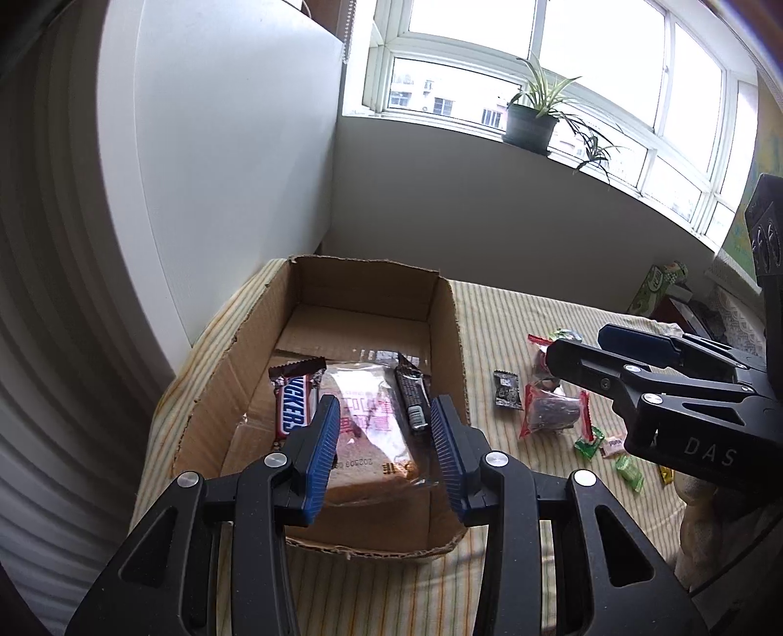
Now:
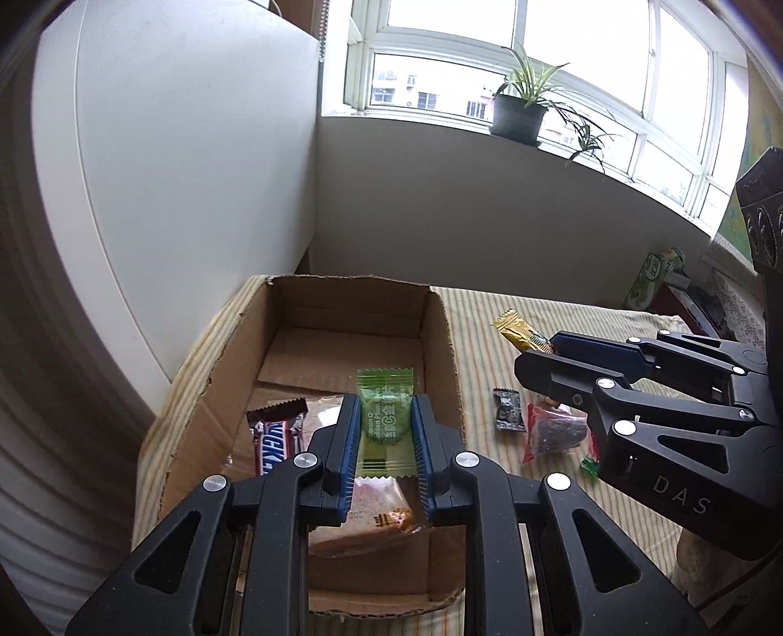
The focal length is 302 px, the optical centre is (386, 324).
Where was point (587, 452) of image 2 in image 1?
[580, 433]
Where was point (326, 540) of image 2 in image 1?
[335, 486]
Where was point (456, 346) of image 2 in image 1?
[461, 331]
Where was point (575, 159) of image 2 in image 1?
[582, 169]
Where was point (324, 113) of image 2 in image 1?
[345, 112]
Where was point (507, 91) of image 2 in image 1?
[520, 101]
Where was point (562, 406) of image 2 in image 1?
[559, 389]
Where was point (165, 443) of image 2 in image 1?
[181, 403]
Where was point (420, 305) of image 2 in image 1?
[429, 290]
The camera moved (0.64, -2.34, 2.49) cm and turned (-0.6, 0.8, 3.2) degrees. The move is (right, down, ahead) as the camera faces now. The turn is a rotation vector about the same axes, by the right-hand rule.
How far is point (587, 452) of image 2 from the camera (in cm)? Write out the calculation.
In image 1: (580, 433)
Lens distortion: too large to triangulate
Estimated depth ≈ 22.0 cm
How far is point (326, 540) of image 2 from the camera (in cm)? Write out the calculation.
In image 1: (335, 486)
Lens distortion: too large to triangulate
Estimated depth ≈ 13.2 cm
